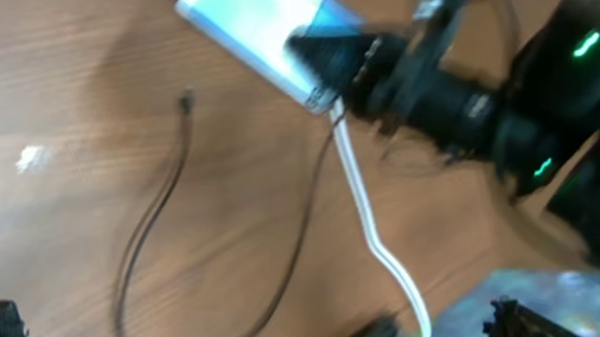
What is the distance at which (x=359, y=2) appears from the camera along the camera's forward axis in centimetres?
81.2

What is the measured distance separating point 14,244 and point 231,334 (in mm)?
273

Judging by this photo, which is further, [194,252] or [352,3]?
[352,3]

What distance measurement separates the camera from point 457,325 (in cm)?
88.5

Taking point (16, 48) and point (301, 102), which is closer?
point (16, 48)

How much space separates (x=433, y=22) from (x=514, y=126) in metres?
0.091

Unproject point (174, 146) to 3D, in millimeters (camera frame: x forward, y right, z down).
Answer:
(529, -151, -26)

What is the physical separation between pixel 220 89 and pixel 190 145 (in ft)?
0.299

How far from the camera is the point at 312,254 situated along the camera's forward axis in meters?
0.657

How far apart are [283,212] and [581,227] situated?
0.382 meters

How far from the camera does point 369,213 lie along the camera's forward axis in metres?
0.755

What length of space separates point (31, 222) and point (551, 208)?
1.438ft

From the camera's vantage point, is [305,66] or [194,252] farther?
[194,252]

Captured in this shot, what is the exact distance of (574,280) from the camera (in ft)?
3.093

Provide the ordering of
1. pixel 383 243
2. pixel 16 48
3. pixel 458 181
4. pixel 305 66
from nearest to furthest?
pixel 305 66 < pixel 16 48 < pixel 383 243 < pixel 458 181

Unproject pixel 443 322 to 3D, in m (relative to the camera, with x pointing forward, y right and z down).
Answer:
(0.857, 0.256, 0.280)

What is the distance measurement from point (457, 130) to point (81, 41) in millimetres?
390

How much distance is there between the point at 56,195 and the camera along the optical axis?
432 millimetres

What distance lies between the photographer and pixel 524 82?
30.8cm

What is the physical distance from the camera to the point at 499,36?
0.951m

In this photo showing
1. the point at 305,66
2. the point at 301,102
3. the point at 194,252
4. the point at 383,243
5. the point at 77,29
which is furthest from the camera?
the point at 383,243

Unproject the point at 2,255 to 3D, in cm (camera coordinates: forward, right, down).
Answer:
(39.2, -27.9, 8.2)

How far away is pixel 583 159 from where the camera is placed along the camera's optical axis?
0.308 m
